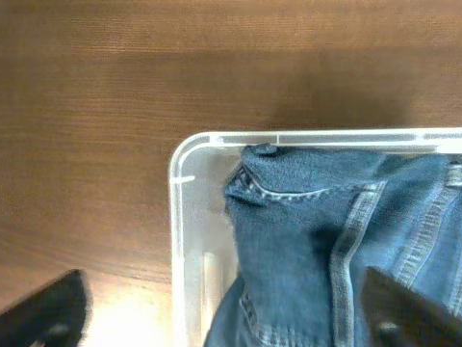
[INFO] the jeans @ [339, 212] depth estimate: 22.6 cm
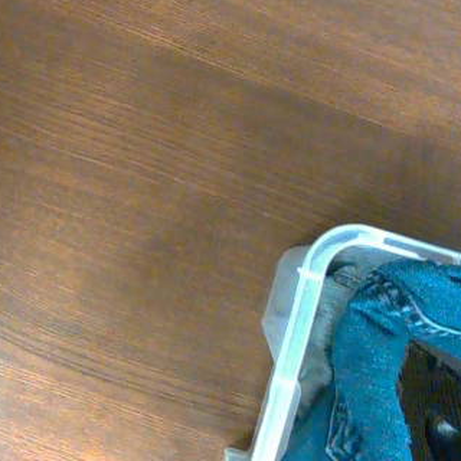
[INFO] the jeans @ [422, 301] depth estimate: 24.1 cm
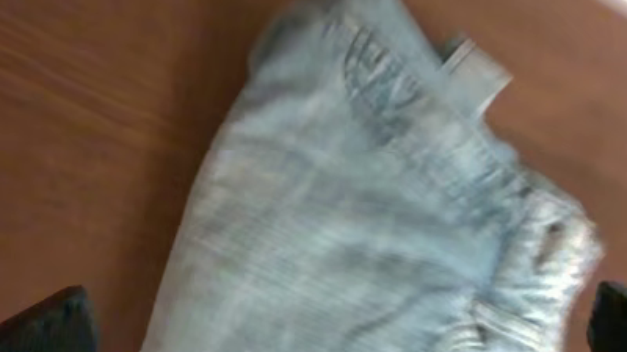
[INFO] the jeans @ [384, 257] depth estimate: 24.6 cm
